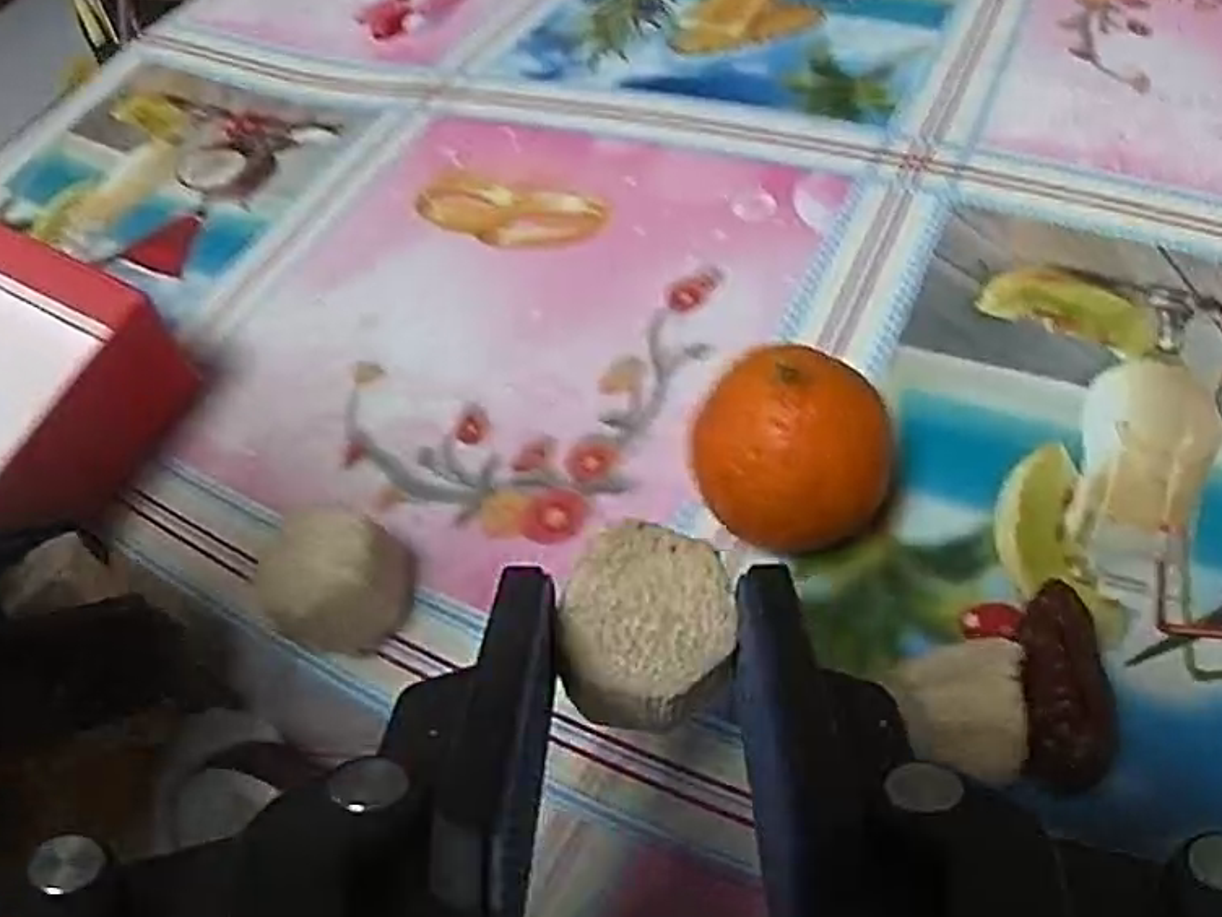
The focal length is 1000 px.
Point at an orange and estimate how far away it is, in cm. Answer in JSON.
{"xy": [788, 431], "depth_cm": 14.9}
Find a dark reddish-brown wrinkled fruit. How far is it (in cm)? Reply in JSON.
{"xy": [1068, 688], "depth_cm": 13.0}
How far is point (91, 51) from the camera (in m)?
2.092
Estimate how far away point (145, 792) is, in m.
0.150
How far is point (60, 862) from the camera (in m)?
0.064
